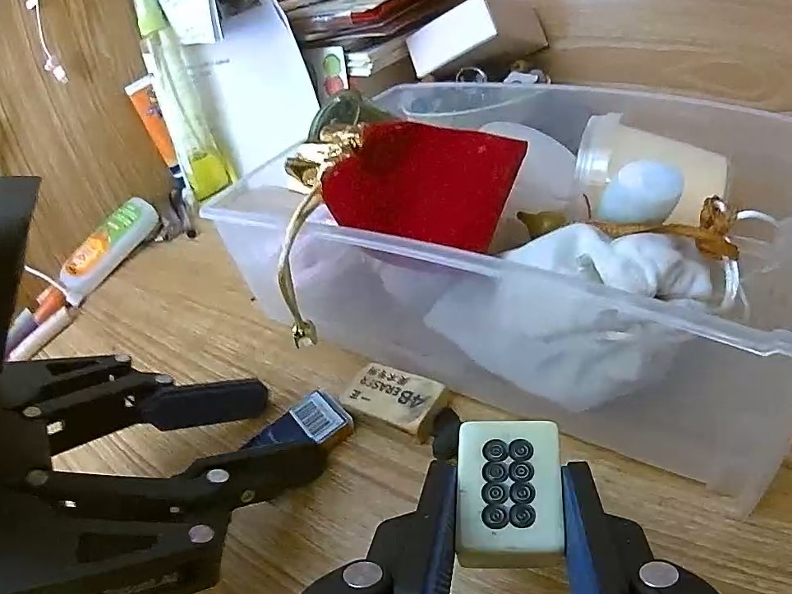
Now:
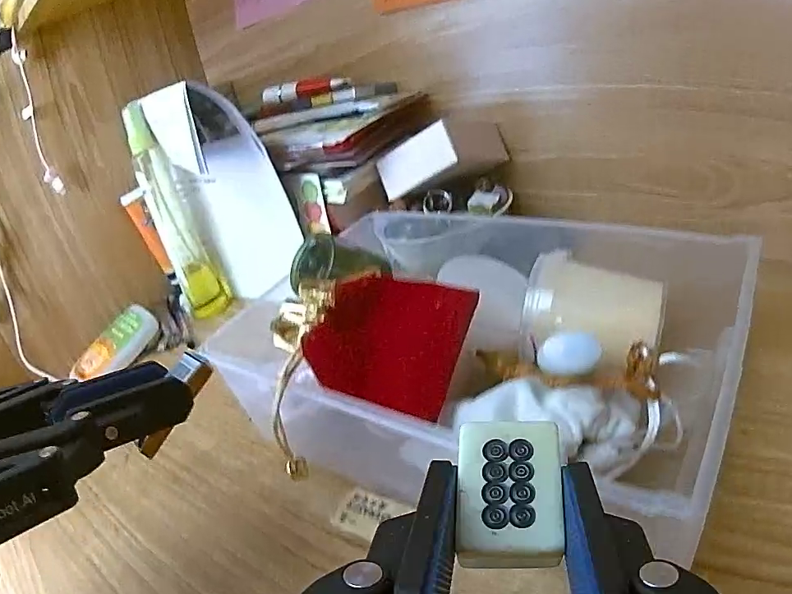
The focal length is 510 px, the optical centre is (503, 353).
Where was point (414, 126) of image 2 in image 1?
[448, 4]
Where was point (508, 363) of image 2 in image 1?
[556, 224]
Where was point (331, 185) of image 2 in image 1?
[356, 57]
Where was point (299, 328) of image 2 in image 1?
[319, 165]
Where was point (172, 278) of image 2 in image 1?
[175, 171]
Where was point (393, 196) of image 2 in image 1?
[423, 73]
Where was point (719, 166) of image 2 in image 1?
[770, 66]
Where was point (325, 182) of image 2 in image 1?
[350, 55]
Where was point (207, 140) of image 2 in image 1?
[224, 15]
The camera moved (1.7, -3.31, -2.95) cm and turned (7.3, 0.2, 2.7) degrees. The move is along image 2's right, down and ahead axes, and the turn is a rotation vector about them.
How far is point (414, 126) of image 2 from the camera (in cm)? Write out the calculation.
Match in image 1: (448, 4)
Lens distortion: too large to triangulate
Depth by eye ≈ 39.0 cm
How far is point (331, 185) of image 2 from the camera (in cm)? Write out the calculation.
Match in image 1: (356, 57)
Lens distortion: too large to triangulate
Depth by eye ≈ 34.4 cm
